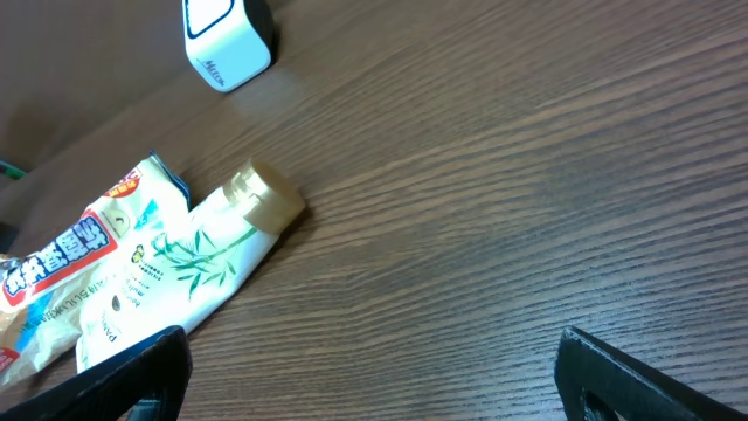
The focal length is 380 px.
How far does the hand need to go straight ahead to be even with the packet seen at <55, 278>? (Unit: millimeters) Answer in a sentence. In the gripper's forward direction, the gap from the tips to the packet seen at <55, 278> measures 175 mm.
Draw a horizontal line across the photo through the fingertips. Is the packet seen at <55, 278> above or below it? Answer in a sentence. In the photo, the packet seen at <55, 278> is above the fingertips.
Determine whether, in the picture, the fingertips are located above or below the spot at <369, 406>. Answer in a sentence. In the picture, the fingertips are above the spot at <369, 406>.
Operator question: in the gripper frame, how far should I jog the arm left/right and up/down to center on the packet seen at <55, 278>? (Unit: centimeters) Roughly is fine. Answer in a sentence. The sideways and vertical offset from the gripper's axis to the packet seen at <55, 278> is 25 cm to the left and 10 cm down.
